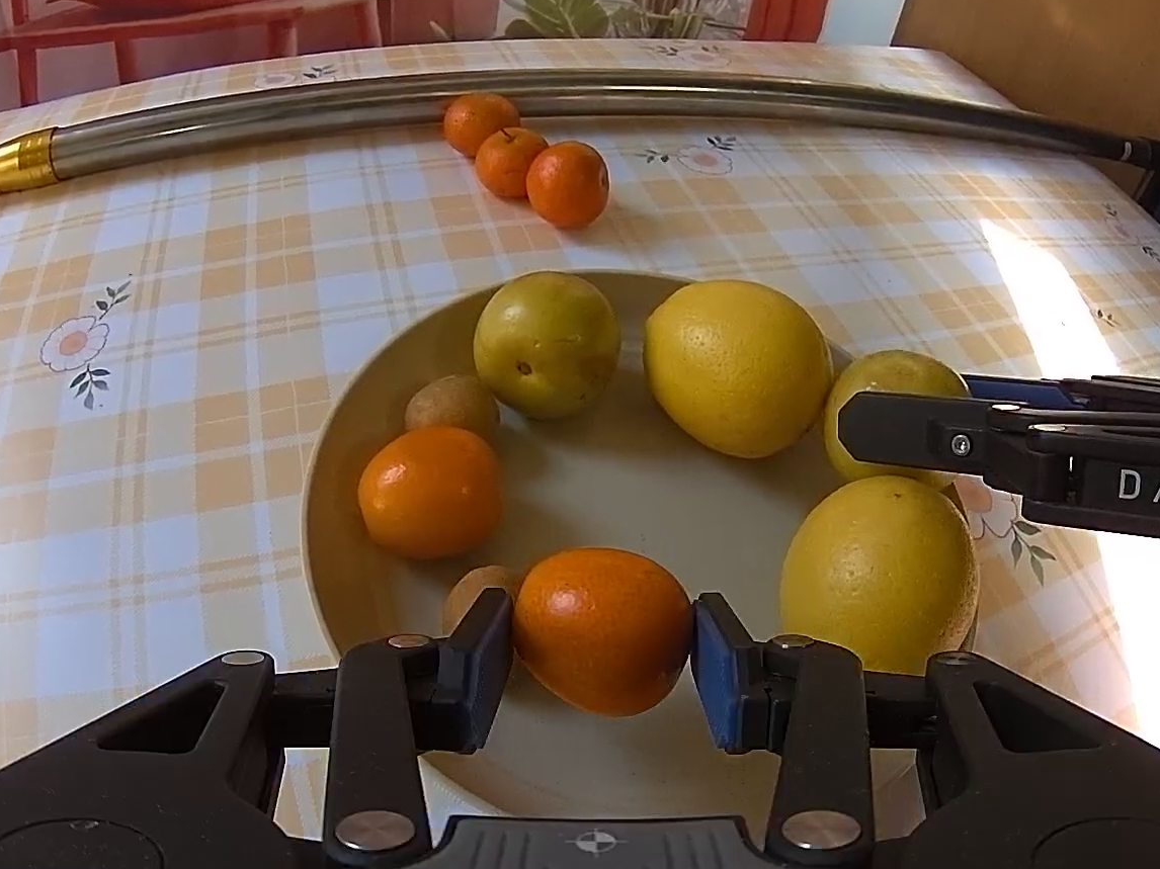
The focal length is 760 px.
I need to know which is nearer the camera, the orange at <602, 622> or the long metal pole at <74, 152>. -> The orange sits closer.
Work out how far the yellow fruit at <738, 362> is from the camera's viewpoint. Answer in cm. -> 21.5 cm.
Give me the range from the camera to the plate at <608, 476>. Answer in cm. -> It's about 23.5 cm away.
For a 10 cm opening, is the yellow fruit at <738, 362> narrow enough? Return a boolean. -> True
